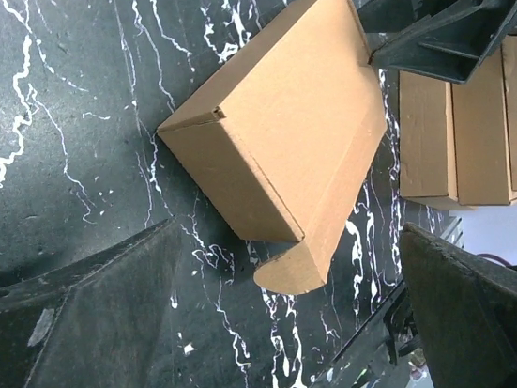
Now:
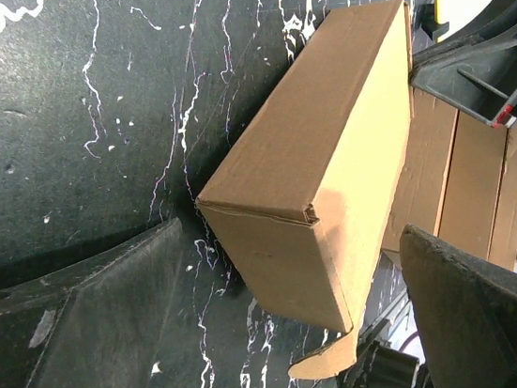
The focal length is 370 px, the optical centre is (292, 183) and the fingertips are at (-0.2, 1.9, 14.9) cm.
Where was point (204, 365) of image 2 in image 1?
[232, 338]
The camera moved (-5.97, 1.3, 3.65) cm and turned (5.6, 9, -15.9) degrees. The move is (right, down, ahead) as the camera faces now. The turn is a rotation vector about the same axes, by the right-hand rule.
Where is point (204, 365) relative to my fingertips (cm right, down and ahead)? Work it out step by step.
Same point in image 1: (232, 338)
Lens distortion: small
Corrected for the turn = (232, 338) rotated by (-5.6, -9, 15.9) degrees = (116, 358)
Parallax in x = 116 − 204 = -88 px
Pixels from centre = 116 − 292 = -176 px
Depth = (focal length × move right − pixels from centre × move ahead) / parallax = (370 × (-5.97) − (-176) × 3.65) / (-88) = (-2208.9 − (-642.4)) / (-88) = -1566.5 / (-88) = 17.8 cm
Right of the camera ≈ -4.3 cm
Down from the camera ≈ 8.9 cm
Offset = (right, down, depth) − fingertips = (-4.3, 8.9, 17.8) − (-0.2, 1.9, 14.9) = (-4.1, 7.0, 2.9) cm
Between the fingers? no
